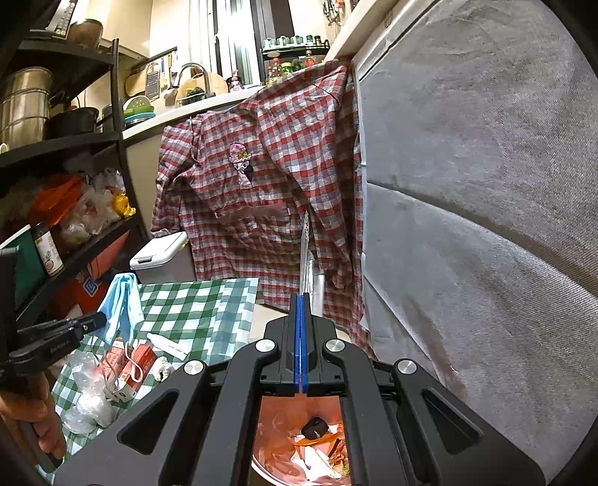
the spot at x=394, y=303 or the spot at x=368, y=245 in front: spot at x=394, y=303
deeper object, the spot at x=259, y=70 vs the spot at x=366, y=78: spot at x=259, y=70
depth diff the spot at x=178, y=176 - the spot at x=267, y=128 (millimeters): 188
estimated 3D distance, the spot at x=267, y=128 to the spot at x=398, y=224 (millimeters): 422
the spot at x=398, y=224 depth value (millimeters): 302
